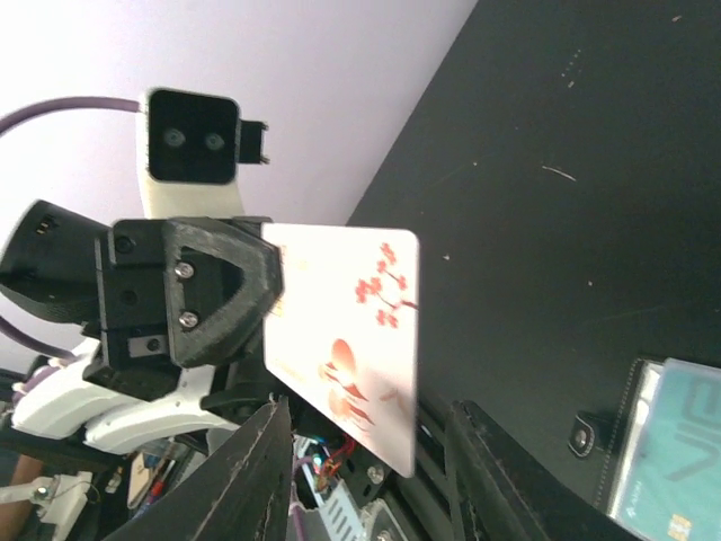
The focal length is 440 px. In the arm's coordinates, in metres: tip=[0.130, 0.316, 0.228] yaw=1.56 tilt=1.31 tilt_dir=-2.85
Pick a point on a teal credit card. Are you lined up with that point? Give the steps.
Teal credit card: at (671, 496)
Going straight down, the gripper lands at: (382, 430)
Error right in the picture ≈ -0.010 m (measured in the arm's xy plane; from this camera angle, the point appears right of the landing spot)
Error up in the picture ≈ 0.023 m (measured in the arm's xy plane; from this camera angle, the point appears below the landing spot)
Picture right, in the arm's axes = (cos(yaw), sin(yaw)) = (cos(1.56), sin(1.56)) = (0.011, 1.000)
Picture up, in the arm's axes = (-sin(yaw), cos(yaw)) = (-1.000, 0.011)
Move = error right × picture right + error up × picture up = -0.010 × (0.011, 1.000) + 0.023 × (-1.000, 0.011) = (-0.023, -0.010) m
New position = tip + move = (0.130, 0.316) + (-0.023, -0.010) = (0.107, 0.306) m
Distance to move = √((-0.023)² + (-0.010)²) = 0.025 m
Lined up (within 0.02 m)? 0.025 ≥ 0.02, so no
